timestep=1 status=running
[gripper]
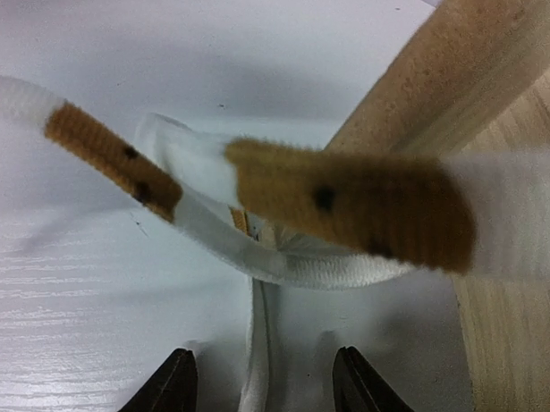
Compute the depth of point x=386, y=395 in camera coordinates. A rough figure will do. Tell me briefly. The camera sees point x=386, y=395 at a depth of 0.06 meters.
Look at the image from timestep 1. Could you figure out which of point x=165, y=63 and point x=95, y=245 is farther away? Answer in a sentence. Between point x=165, y=63 and point x=95, y=245, the object deeper in the scene is point x=165, y=63.
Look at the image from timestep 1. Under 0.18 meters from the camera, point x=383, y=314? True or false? true
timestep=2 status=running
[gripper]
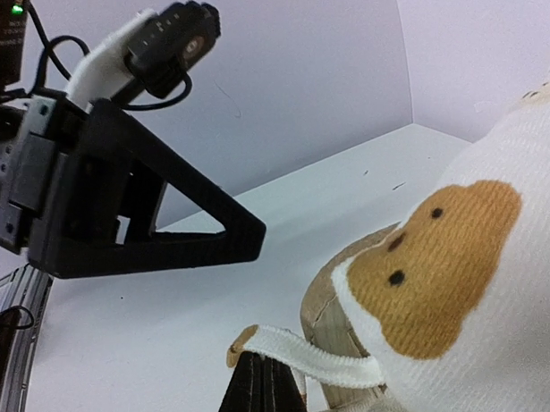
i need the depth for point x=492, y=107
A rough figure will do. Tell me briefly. Point x=492, y=107 is at a depth of 0.39 meters.
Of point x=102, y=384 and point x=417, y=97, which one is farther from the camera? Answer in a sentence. Looking at point x=417, y=97 and point x=102, y=384, the one further back is point x=417, y=97.
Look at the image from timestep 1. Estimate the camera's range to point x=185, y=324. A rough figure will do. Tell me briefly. The depth at point x=185, y=324 is 0.10 meters.
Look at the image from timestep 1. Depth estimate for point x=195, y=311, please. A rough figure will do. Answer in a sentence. As far as I can tell, point x=195, y=311 is 0.10 meters from the camera.
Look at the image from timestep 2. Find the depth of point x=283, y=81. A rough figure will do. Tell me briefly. The camera sees point x=283, y=81 at a depth of 0.47 meters.
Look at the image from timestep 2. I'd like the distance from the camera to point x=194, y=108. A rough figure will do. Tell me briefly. Point x=194, y=108 has a depth from the camera of 0.43 meters.
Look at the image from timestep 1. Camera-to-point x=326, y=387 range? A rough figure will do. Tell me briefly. The depth at point x=326, y=387 is 0.11 meters.
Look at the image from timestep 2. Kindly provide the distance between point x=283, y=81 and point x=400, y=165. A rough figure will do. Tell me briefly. The distance from point x=283, y=81 to point x=400, y=165 is 0.23 meters.
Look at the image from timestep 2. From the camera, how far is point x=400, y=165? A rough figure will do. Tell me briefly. The camera sees point x=400, y=165 at a depth of 0.43 meters.
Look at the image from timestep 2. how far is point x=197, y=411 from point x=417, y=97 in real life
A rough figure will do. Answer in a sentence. A string stretched from point x=417, y=97 to point x=197, y=411 would measure 0.63 meters.
